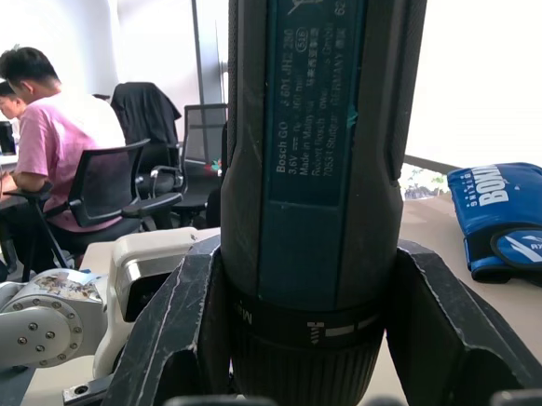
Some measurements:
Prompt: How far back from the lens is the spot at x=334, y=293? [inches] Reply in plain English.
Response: The spot at x=334, y=293 has a depth from the camera of 2.7 in.

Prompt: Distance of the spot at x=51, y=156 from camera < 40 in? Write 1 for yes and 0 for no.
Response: 0

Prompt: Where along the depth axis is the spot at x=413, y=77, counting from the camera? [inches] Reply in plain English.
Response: The camera sees the spot at x=413, y=77 at a depth of 2.5 in.

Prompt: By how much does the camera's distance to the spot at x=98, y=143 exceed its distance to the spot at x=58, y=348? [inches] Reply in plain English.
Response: From the camera, the spot at x=98, y=143 is more distant than the spot at x=58, y=348 by 49.1 in.

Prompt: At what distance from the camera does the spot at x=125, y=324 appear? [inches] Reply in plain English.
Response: The camera is separated from the spot at x=125, y=324 by 7.8 in.

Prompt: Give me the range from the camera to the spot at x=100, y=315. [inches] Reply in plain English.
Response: The camera is separated from the spot at x=100, y=315 by 10.0 in.

